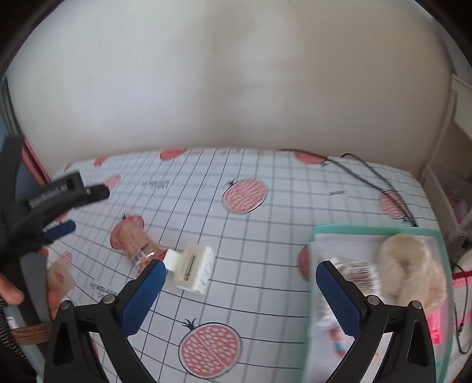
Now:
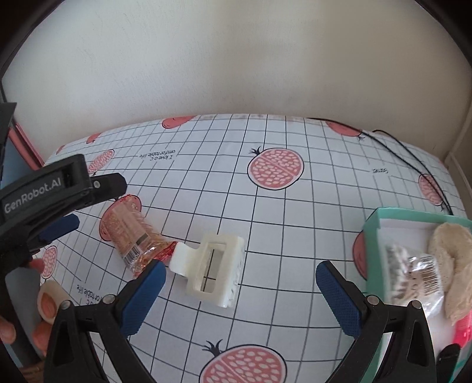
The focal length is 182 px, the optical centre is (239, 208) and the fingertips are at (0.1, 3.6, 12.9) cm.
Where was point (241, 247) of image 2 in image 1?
[210, 253]
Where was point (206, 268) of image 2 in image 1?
[187, 267]
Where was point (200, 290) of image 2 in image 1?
[182, 280]
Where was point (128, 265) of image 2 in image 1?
[134, 265]
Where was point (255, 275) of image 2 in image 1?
[221, 274]
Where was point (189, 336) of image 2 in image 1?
[174, 315]
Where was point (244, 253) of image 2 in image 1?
[214, 258]
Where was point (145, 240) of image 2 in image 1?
[147, 247]
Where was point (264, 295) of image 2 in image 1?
[227, 288]
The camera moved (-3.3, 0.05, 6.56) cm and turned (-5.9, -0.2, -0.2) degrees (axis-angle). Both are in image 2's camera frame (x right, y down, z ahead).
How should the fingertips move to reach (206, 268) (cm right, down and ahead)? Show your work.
Match in image 1: (187, 267)
Lens distortion: too large to triangulate
Estimated depth ≈ 12.2 cm
Right of the camera ≈ -2.4 cm
Down from the camera ≈ 4.3 cm
Offset = (right, down, depth) - fingertips = (-2.4, 4.3, 12.2) - (0.1, 3.6, 12.9) = (-2.5, 0.7, -0.7) cm
Between the fingers? maybe
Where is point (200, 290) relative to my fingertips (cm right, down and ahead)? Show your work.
Match in image 1: (182, 280)
Lens distortion: small
Corrected for the turn = (182, 280) rotated by (5.9, 0.2, 0.2) degrees = (184, 259)
Shift in y = 259 - 290 = -31 px
Pixels from centre = 259 - 208 = 51 px
Depth = (focal length · move down - pixels from centre · move ahead) / shift = (182 · 0.05 - 51 · 6.56) / (-31) = (9.1 - 334.56) / (-31) = -325.46 / (-31) = 10.5 cm
Right of the camera ≈ -2.5 cm
Down from the camera ≈ 5.2 cm
Offset = (right, down, depth) - fingertips = (-2.5, 5.2, 10.5) - (0.1, 3.6, 12.9) = (-2.6, 1.6, -2.4) cm
Between the fingers? maybe
